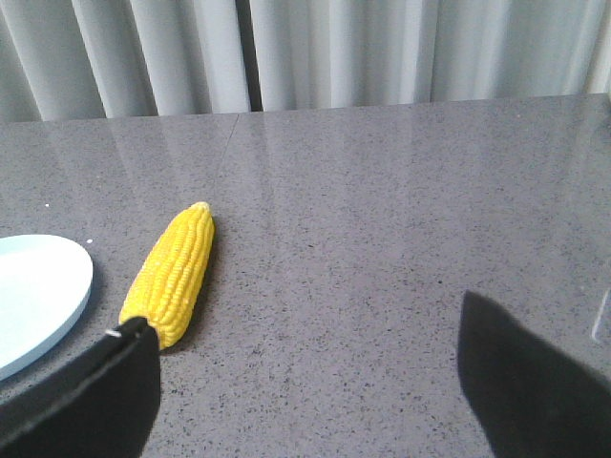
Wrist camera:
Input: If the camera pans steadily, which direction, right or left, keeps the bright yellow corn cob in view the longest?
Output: left
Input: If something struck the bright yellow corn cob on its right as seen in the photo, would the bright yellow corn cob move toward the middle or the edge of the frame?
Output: the edge
